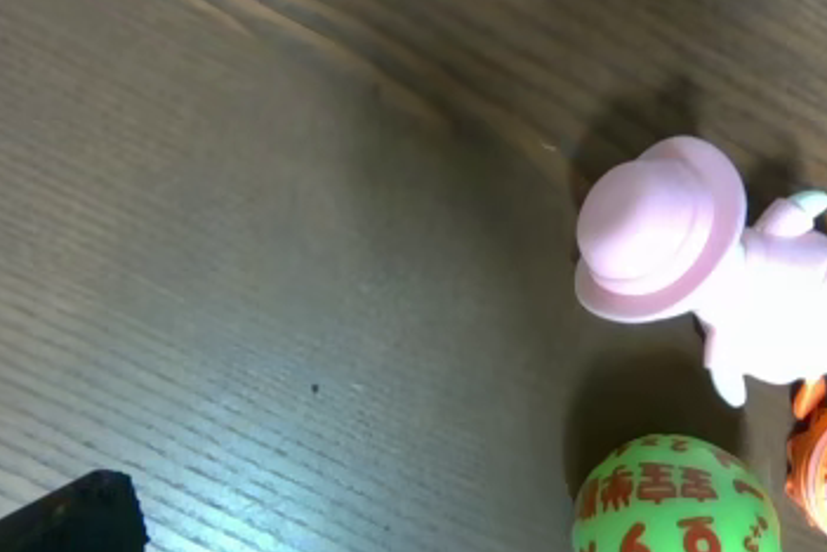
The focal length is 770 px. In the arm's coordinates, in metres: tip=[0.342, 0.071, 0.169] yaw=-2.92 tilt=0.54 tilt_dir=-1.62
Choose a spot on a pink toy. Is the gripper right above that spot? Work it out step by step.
Pink toy: pixel (771, 281)
Where the gripper would land: (405, 369)
Error right in the picture ≈ 0.116 m
Error up in the picture ≈ 0.032 m
Picture right, in the arm's axes = (cos(yaw), sin(yaw)) = (cos(-2.92), sin(-2.92)) = (-0.976, -0.220)
Picture up, in the arm's axes = (-sin(yaw), cos(yaw)) = (0.220, -0.976)
Move = error right · picture right + error up · picture up = 0.116 · (-0.976, -0.220) + 0.032 · (0.220, -0.976) = (-0.106, -0.057) m
New position = tip + move = (0.342, 0.071) + (-0.106, -0.057) = (0.236, 0.014) m
Distance to move = √((-0.106)² + (-0.057)²) = 0.120 m
Lined up (within 0.02 m)? 0.120 ≥ 0.02, so no
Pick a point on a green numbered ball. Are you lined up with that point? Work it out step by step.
Green numbered ball: pixel (677, 517)
Where the gripper would land: (405, 369)
Error right in the picture ≈ 0.076 m
Error up in the picture ≈ -0.037 m
Picture right, in the arm's axes = (cos(yaw), sin(yaw)) = (cos(-2.92), sin(-2.92)) = (-0.976, -0.220)
Picture up, in the arm's axes = (-sin(yaw), cos(yaw)) = (0.220, -0.976)
Move = error right · picture right + error up · picture up = 0.076 · (-0.976, -0.220) + (-0.037) · (0.220, -0.976) = (-0.082, 0.019) m
New position = tip + move = (0.342, 0.071) + (-0.082, 0.019) = (0.260, 0.090) m
Distance to move = √((-0.082)² + 0.019²) = 0.084 m
Lined up (within 0.02 m)? 0.084 ≥ 0.02, so no
